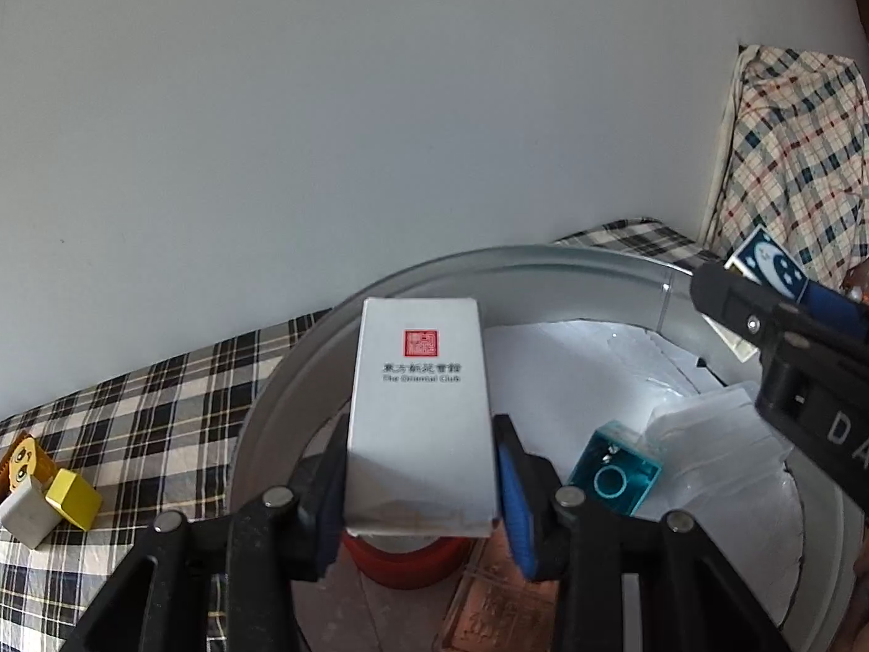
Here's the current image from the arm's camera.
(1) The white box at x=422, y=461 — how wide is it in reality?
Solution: The white box at x=422, y=461 has a width of 3.9 centimetres.
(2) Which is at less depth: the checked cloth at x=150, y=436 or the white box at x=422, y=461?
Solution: Looking at the checked cloth at x=150, y=436 and the white box at x=422, y=461, what sits nearer the lens is the white box.
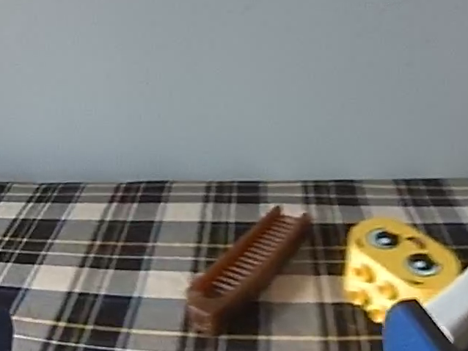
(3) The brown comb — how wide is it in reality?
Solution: The brown comb has a width of 2.8 centimetres.
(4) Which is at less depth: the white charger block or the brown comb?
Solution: Looking at the white charger block and the brown comb, what sits nearer the lens is the white charger block.
